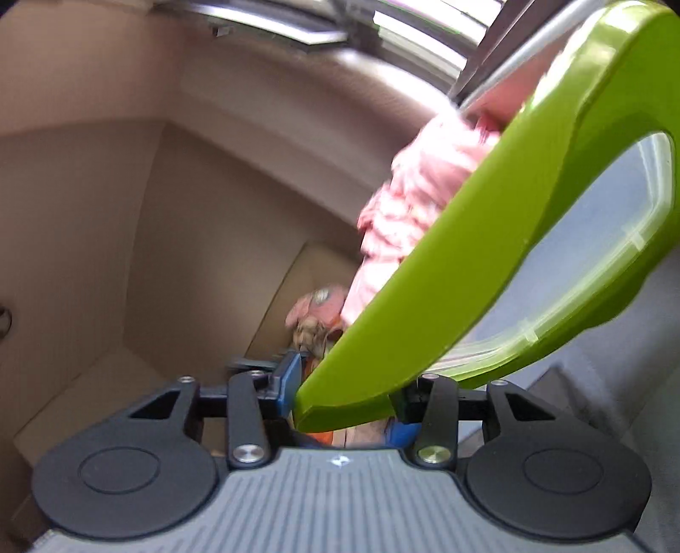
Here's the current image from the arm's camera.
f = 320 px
Question: How far away from the viewer does the spot at pixel column 416, row 227 sit?
Answer: 85.7 cm

Question: Report the depth value at the spot at pixel column 256, row 225.
Answer: 208.9 cm

Question: Guess how far the beige wall seen at column 169, row 212 is from the lens. Write absent for anything that's not in the picture.
Answer: 217.1 cm

Question: Looking at this photo, what's the depth of the flat green tray seen at column 488, row 255? Write absent for anything that's not in the picture.
Answer: 6.4 cm

